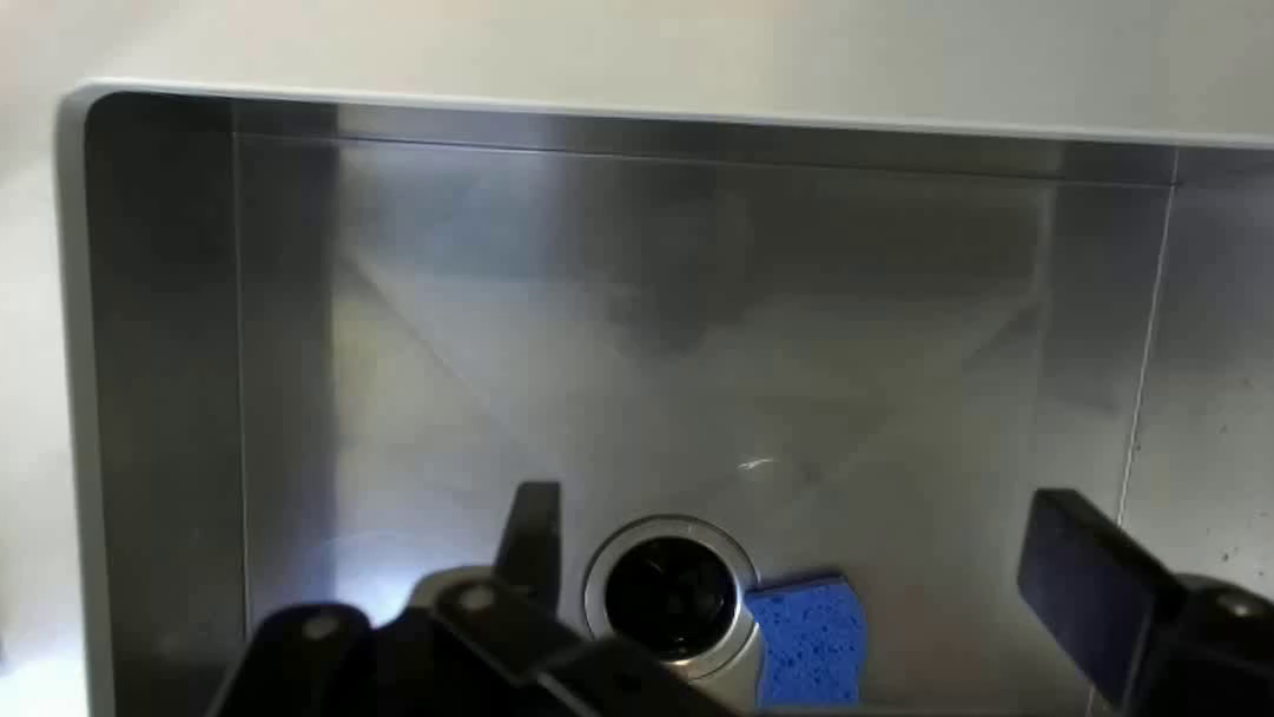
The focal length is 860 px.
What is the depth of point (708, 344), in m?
0.540
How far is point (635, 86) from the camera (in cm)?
35.2
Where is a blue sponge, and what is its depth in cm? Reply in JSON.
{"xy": [807, 611], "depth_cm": 55.4}
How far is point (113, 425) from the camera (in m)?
0.407
